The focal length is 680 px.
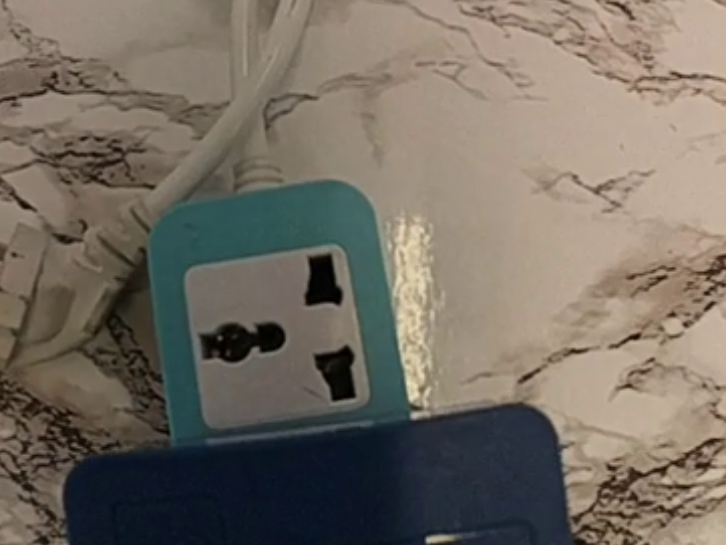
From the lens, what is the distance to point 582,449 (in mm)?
164

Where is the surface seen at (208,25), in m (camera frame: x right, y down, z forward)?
(-0.044, -0.069, 0.179)

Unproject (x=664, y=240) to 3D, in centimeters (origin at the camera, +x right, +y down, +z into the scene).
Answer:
(8.3, -0.8, 17.5)

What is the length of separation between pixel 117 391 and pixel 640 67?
17.1 cm

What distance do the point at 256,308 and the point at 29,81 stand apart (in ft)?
0.42

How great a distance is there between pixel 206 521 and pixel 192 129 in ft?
0.41

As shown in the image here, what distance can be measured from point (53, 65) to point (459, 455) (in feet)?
0.54

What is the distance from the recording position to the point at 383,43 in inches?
7.11

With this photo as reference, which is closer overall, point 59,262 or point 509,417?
point 509,417

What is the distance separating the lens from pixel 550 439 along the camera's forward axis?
0.07m

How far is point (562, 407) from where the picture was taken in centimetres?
16.6

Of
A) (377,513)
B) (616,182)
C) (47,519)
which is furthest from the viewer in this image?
(616,182)

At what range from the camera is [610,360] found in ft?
0.55

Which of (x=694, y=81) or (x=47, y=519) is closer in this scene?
(x=47, y=519)

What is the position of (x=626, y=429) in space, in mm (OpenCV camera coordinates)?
(69, 41, 166)

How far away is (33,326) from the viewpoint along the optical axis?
16.1 cm

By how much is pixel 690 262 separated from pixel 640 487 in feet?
0.20

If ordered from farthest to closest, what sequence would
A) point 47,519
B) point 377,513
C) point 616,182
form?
1. point 616,182
2. point 47,519
3. point 377,513

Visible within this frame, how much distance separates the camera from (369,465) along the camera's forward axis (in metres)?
0.07

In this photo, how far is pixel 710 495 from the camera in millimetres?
163

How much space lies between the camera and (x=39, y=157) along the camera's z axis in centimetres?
17.1

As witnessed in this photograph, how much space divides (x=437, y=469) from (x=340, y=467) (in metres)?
0.01

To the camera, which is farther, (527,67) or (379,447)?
(527,67)
